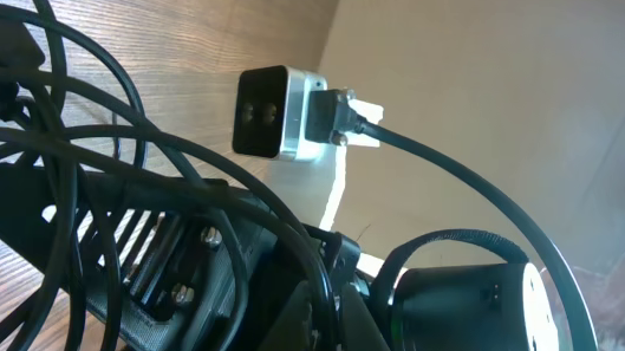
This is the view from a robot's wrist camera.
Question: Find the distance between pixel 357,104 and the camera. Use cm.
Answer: 16.5 centimeters.

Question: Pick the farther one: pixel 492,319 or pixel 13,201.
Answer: Pixel 492,319.

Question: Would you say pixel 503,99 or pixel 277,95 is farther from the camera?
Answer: Pixel 503,99.

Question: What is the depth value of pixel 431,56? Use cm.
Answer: 80.1 centimeters.

